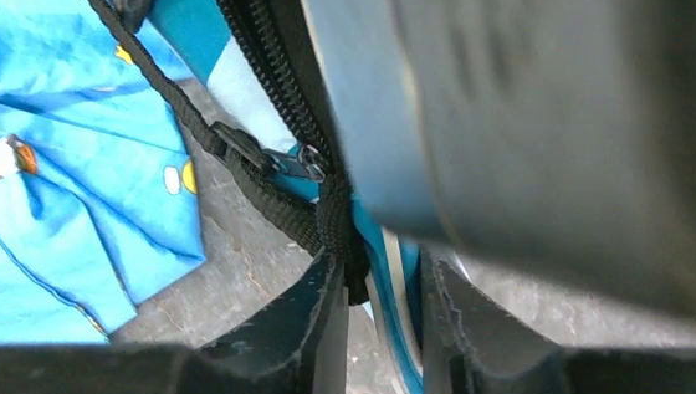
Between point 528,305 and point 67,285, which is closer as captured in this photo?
point 67,285

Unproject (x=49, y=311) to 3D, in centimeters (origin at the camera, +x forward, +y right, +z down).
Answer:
(30.9, -16.3, 6.3)

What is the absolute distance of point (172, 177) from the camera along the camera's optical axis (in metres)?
0.32

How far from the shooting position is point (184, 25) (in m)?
0.14

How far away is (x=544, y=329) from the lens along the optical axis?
0.46 metres

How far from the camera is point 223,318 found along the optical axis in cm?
36.1

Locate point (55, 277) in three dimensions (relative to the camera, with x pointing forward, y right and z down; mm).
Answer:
(296, -153, 42)

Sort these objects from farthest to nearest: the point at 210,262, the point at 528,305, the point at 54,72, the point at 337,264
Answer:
the point at 528,305
the point at 210,262
the point at 54,72
the point at 337,264

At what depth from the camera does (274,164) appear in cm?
14.6

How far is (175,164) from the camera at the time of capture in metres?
0.32

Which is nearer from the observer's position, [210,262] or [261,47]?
[261,47]

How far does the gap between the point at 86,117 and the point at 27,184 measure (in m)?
0.05

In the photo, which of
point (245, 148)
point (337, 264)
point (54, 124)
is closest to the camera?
point (337, 264)

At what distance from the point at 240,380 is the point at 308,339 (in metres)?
0.04

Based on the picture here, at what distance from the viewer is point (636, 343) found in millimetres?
499

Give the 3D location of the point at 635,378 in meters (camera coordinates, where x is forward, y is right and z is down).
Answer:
(0.032, 0.018, 0.011)

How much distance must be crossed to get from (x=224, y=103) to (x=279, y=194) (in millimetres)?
28

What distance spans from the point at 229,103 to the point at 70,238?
186 millimetres

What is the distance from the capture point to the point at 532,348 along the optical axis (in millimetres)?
73

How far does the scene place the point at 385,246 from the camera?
4.79 inches

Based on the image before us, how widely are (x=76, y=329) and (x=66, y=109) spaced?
125 millimetres

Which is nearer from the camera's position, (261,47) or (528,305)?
(261,47)

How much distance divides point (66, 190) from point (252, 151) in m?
0.19
